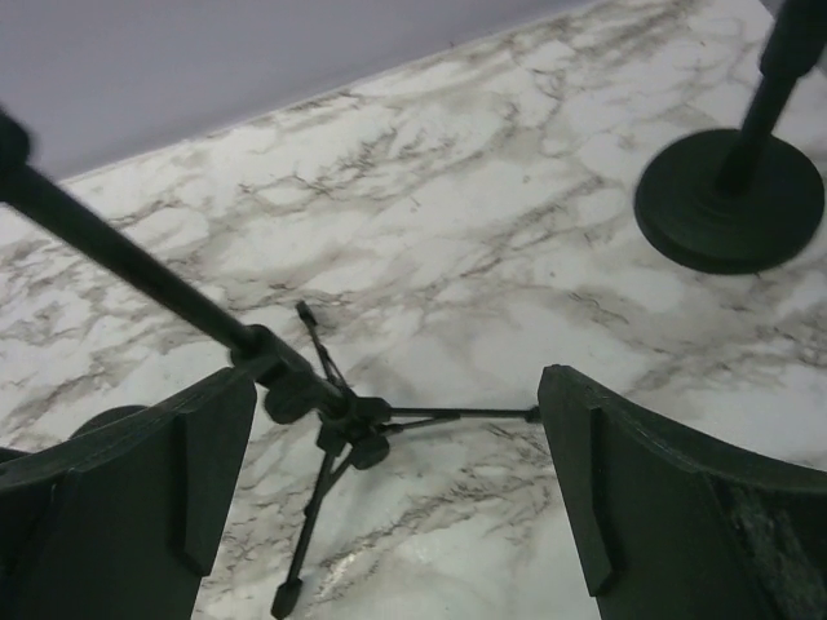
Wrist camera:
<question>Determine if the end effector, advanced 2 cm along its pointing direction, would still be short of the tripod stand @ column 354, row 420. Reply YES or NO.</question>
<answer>YES</answer>
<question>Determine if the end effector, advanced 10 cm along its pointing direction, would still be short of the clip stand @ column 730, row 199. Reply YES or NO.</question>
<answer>YES</answer>
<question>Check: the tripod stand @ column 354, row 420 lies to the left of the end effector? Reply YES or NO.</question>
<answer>YES</answer>
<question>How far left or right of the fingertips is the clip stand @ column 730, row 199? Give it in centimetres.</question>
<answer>right 20.7</answer>
